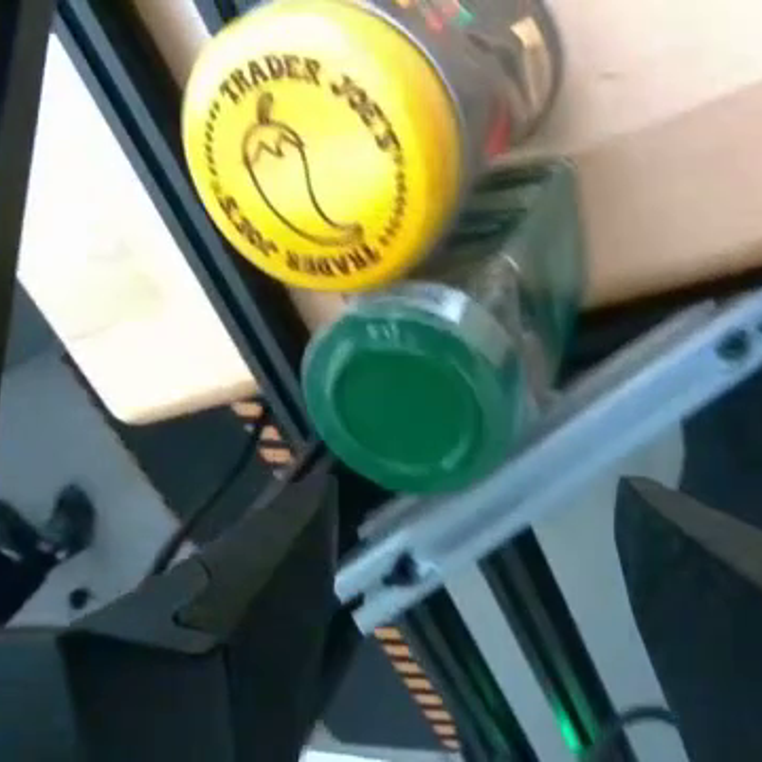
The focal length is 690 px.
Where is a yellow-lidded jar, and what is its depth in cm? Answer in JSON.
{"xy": [322, 136], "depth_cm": 10.9}
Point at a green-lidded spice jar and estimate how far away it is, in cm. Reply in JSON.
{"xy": [430, 363], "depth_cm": 13.2}
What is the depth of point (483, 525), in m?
0.184
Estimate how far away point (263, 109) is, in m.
0.110
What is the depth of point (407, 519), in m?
0.182
